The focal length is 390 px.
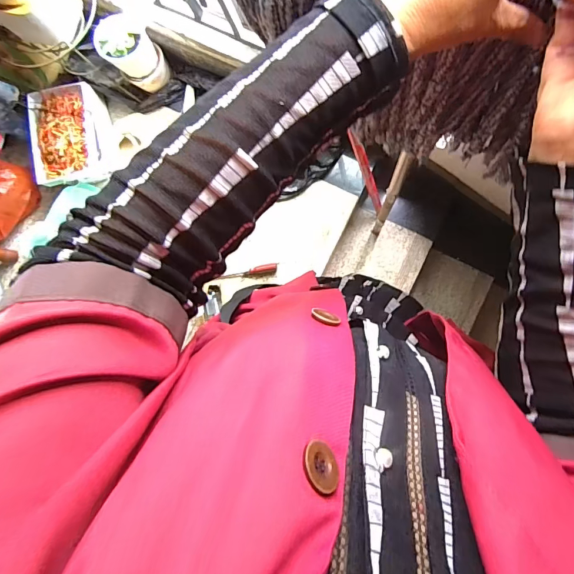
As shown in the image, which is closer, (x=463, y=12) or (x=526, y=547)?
(x=526, y=547)

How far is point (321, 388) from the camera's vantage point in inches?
7.65

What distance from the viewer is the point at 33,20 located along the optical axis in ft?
2.776

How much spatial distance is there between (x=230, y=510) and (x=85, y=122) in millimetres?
1254

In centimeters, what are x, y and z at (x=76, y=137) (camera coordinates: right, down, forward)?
(-59.7, -43.8, 112.0)

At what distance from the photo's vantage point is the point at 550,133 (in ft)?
0.659

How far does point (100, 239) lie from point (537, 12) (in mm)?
302

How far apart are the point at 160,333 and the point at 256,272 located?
0.944 meters

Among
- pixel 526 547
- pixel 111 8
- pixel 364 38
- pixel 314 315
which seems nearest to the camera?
pixel 526 547

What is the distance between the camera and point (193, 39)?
3.275 feet

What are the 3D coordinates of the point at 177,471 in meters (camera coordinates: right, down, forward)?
(-0.040, 0.068, 0.166)

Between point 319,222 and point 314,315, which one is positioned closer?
point 314,315

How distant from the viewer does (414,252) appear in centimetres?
121.3

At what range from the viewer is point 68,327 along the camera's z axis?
0.184m

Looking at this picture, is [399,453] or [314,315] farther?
[314,315]

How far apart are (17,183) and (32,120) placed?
0.643 ft

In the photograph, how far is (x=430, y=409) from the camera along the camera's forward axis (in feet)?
0.672

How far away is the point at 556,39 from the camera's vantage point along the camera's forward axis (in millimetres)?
198

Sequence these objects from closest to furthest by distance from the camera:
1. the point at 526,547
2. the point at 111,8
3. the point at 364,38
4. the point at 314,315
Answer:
the point at 526,547, the point at 364,38, the point at 314,315, the point at 111,8

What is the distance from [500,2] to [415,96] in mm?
121

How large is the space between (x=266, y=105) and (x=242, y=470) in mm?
167

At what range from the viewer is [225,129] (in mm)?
195

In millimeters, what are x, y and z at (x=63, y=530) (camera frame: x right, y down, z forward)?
(-72, 78, 150)
